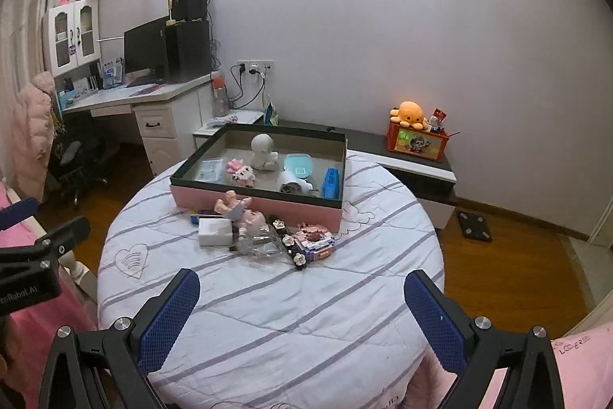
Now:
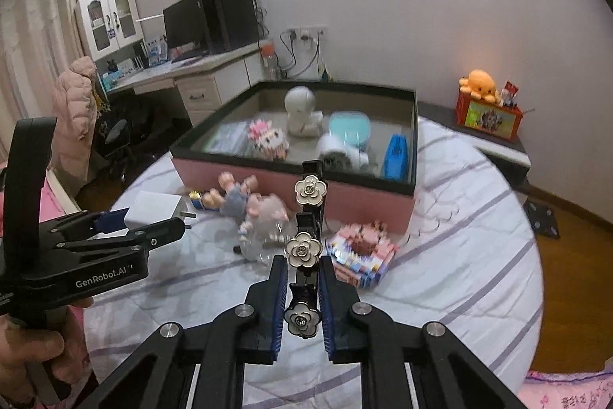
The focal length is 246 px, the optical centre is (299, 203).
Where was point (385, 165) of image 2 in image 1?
[323, 190]
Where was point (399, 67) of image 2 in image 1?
[337, 100]
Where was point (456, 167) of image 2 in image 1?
[373, 189]
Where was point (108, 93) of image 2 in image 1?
[63, 112]
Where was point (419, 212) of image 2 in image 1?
[346, 218]
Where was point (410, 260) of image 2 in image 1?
[343, 247]
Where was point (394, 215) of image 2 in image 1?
[330, 221]
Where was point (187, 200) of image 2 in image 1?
[185, 217]
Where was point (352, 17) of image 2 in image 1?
[297, 54]
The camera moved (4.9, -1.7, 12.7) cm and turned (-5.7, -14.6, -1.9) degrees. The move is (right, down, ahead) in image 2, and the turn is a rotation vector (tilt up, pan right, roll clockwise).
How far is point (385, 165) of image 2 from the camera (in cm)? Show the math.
Match in image 1: (323, 190)
Lens distortion: small
Corrected for the turn = (323, 190) rotated by (5.7, 14.6, 1.9) degrees = (391, 166)
Shift in x = 391 - 385 = 6 px, too small to triangulate
Estimated depth: about 26.2 cm
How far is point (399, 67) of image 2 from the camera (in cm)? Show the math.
Match in image 1: (337, 100)
Lens distortion: too large to triangulate
Estimated depth: about 106.9 cm
